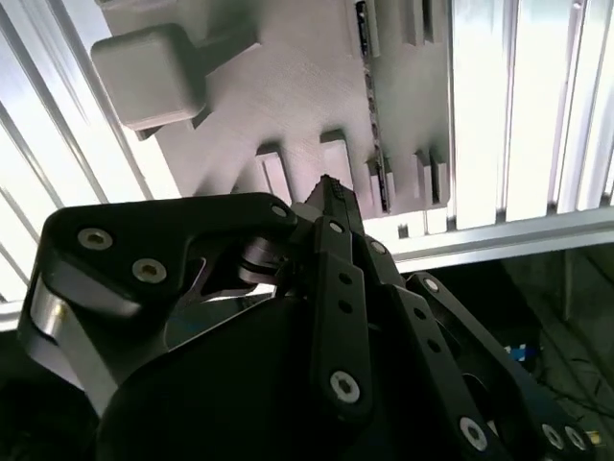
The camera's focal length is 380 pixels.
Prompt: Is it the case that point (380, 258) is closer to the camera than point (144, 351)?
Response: No.

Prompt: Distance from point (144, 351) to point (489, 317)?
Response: Approximately 112.6 centimeters.

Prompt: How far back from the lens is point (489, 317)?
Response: Approximately 103.8 centimeters.

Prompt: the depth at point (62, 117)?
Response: Approximately 27.8 centimeters.

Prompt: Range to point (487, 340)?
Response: Approximately 10.6 centimeters.

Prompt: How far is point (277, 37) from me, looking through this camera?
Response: Approximately 23.9 centimeters.

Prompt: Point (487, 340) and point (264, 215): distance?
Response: Approximately 7.3 centimeters.

